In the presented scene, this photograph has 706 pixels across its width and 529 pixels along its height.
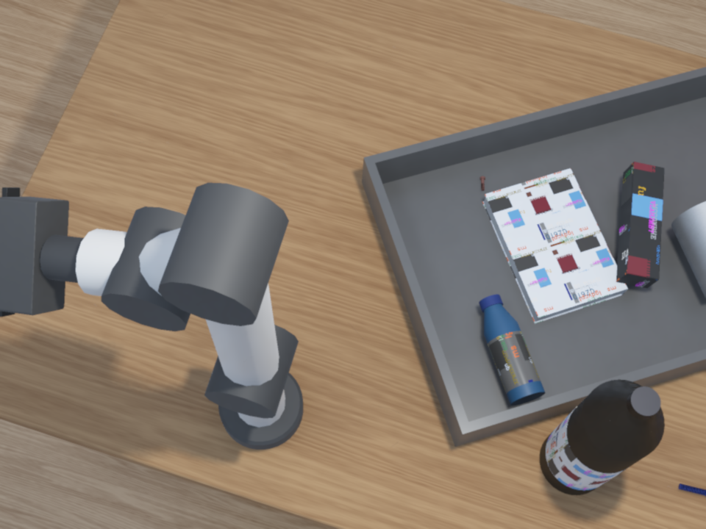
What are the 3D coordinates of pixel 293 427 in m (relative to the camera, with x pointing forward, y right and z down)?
(1.243, -0.075, 0.207)

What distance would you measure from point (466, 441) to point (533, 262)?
0.264 meters

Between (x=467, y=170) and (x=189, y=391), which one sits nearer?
(x=189, y=391)

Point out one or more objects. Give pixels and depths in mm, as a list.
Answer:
- book [553,245]: 1352 mm
- bottle [602,437]: 1031 mm

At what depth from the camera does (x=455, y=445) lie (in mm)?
1265

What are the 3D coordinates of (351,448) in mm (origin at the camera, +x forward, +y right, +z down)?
(1267, -1, 238)

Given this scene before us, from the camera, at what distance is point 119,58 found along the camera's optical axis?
148.1 cm

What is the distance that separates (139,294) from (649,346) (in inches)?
29.64

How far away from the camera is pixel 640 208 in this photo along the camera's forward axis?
52.46 inches

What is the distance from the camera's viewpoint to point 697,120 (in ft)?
4.800

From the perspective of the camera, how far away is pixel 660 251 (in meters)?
1.380

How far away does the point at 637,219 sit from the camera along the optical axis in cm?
132.6

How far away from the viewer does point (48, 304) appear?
0.954 metres

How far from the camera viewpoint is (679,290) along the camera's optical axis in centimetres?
135.9

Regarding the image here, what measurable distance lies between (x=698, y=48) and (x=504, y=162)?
1156 mm

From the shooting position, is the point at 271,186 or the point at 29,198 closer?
the point at 29,198

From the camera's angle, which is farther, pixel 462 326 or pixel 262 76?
pixel 262 76

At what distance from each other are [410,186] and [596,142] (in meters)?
0.286
